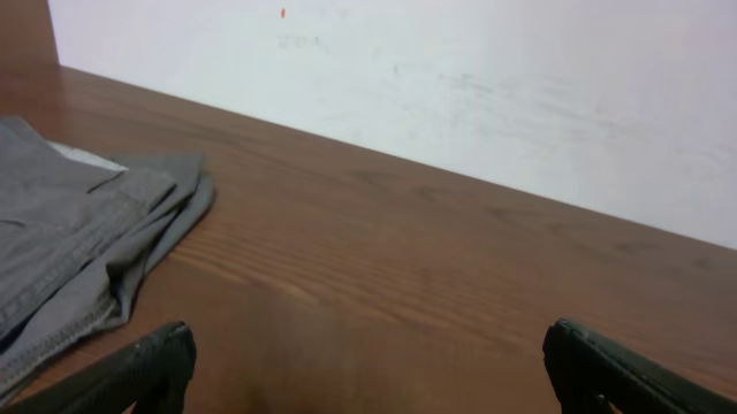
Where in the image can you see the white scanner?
The camera can't see the white scanner from here.
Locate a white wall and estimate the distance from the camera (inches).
[461, 92], 22.0 inches
